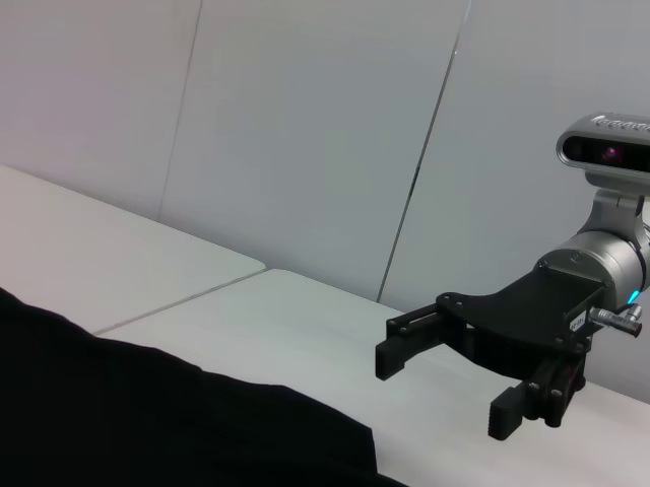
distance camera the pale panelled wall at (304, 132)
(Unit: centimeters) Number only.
87.0

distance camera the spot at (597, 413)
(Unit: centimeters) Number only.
67.6

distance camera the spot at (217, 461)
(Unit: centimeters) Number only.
41.1

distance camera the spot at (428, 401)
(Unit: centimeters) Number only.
59.3

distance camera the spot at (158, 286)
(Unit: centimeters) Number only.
70.0

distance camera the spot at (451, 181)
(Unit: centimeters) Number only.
81.5

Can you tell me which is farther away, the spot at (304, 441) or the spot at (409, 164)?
spot at (409, 164)

